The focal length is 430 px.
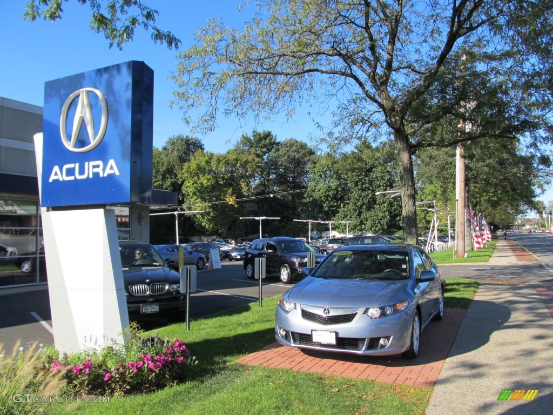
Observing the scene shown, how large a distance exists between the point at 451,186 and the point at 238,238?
3134 cm

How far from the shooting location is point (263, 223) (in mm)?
68688

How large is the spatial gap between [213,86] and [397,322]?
784 centimetres

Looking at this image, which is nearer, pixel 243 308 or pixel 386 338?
pixel 386 338

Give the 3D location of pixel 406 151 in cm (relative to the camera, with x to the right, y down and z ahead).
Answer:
(338, -146, 1128)

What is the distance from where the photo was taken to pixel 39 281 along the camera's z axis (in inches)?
552

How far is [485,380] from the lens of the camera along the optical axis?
4887mm

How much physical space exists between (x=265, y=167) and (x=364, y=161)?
51.6m

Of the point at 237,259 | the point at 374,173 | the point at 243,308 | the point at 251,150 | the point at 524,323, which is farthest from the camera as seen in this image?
the point at 251,150

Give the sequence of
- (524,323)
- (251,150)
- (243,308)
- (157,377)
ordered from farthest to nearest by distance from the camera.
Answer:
(251,150), (243,308), (524,323), (157,377)

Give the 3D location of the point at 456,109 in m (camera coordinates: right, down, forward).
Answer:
(4.49, -2.44, 10.84)

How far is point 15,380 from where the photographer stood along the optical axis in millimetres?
2900

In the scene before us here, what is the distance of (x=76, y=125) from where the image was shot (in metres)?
5.01

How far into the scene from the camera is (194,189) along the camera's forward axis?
168 ft

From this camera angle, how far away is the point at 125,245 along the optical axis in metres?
9.66

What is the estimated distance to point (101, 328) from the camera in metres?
4.73

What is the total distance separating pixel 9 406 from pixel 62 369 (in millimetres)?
1400

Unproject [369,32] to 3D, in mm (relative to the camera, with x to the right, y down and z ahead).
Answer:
(2385, -4472, 11086)

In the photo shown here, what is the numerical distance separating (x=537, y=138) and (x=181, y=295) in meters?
9.30

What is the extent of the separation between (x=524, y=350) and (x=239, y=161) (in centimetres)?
5015

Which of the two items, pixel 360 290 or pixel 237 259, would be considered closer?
pixel 360 290

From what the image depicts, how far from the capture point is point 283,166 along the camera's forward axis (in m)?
66.5

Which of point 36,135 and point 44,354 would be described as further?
point 36,135
